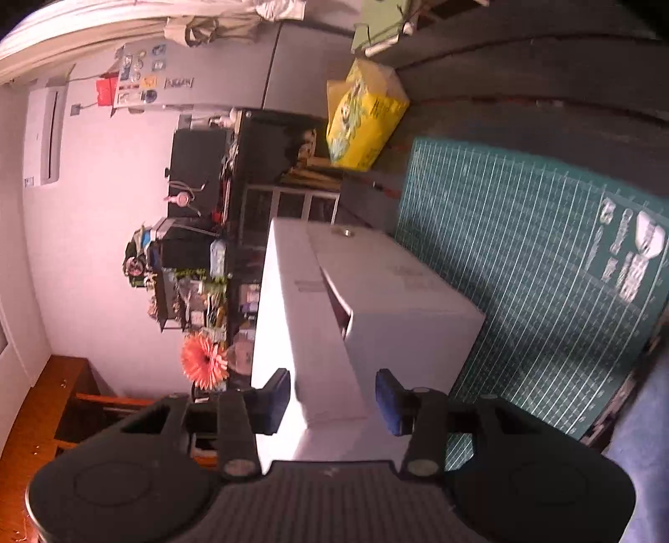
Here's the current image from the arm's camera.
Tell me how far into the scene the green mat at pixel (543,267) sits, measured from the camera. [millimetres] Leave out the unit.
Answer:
156
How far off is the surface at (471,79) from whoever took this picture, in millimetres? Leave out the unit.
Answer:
199
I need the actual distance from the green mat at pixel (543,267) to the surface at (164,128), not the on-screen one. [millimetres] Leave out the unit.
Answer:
2198
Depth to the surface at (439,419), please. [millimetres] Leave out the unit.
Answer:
75
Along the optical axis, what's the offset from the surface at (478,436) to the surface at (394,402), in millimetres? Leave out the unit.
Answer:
29
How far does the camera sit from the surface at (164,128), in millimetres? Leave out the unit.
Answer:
1584
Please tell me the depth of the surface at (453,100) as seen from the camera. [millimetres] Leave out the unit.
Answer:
225
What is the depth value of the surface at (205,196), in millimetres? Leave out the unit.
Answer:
1814
